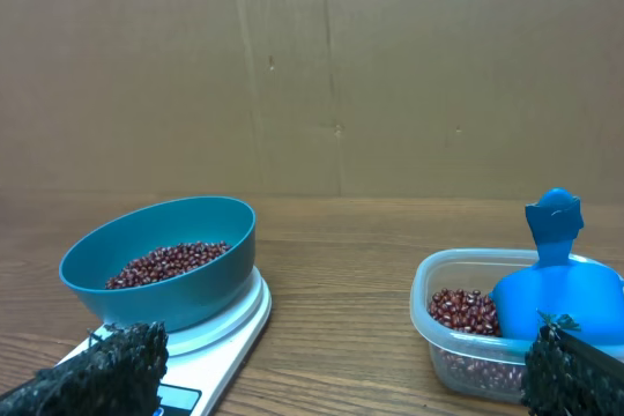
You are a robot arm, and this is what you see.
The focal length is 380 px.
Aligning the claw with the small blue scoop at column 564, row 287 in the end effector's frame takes 13.6 centimetres right and 7.5 centimetres down.
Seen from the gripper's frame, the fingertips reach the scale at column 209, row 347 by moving 12.2 centimetres left, 17.0 centimetres down and 16.7 centimetres forward.
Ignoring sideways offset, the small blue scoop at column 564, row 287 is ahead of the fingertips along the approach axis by 12.5 centimetres.
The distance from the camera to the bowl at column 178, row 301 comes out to 29.1 centimetres.
